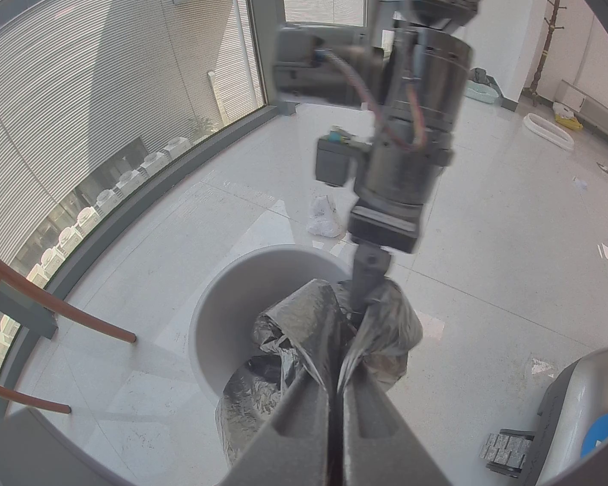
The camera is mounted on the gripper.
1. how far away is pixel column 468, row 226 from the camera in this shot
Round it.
Pixel column 468, row 226 sits about 57 centimeters away.
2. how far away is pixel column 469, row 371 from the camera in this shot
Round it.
Pixel column 469, row 371 sits about 35 centimeters away.
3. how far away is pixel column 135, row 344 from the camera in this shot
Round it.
Pixel column 135, row 344 sits about 48 centimeters away.
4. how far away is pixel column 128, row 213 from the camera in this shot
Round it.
Pixel column 128, row 213 sits about 72 centimeters away.
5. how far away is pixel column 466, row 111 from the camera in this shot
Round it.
Pixel column 466, row 111 sits about 106 centimeters away.
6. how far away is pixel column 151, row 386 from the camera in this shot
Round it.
Pixel column 151, row 386 sits about 41 centimeters away.
